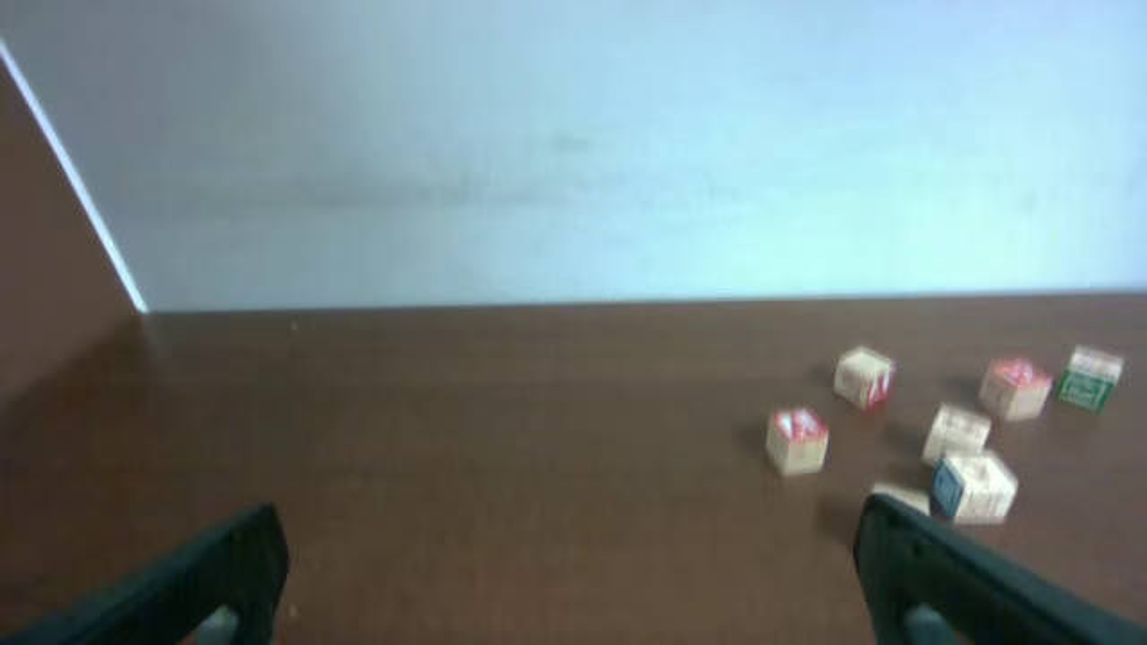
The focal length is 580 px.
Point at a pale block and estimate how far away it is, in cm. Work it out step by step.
Pixel: (974, 484)
Edges: (974, 455), (974, 522)
Span in the image = 522 - 455 = 67 px
True span ≈ 4.1 cm
Depth = focal length × true span / span in the image = 580 × 4.1 / 67 = 35.5 cm
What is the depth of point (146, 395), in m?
0.53
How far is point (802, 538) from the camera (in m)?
0.36
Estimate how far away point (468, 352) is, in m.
0.57
